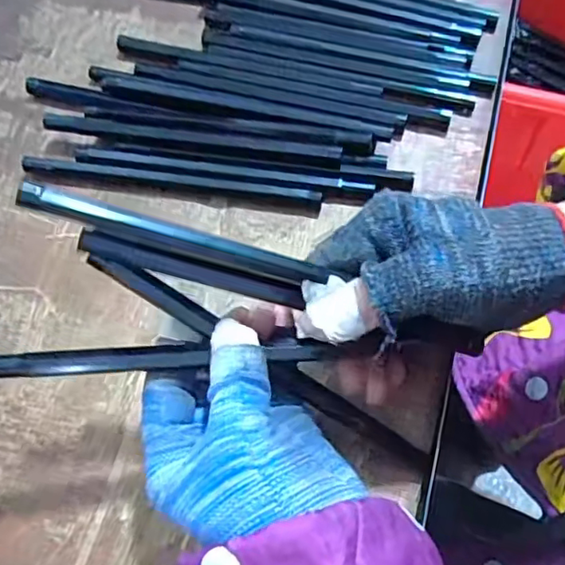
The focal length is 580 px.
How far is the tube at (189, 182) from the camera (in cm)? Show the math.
Endpoints: (22, 165), (319, 203)
Physical size ≈ 18.7 cm
Size in the image = √((319 - 22)² + (203 - 165)²) = 299 px
Distance from the camera = focal length × physical size / size in the image = 580 × 18.7 / 299 = 36.3 cm
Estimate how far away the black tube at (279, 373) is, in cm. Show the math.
Endpoints: (94, 254), (426, 470)
Physical size ≈ 18.7 cm
Size in the image = √((426 - 94)² + (470 - 254)²) = 396 px
Distance from the camera = focal length × physical size / size in the image = 580 × 18.7 / 396 = 27.4 cm
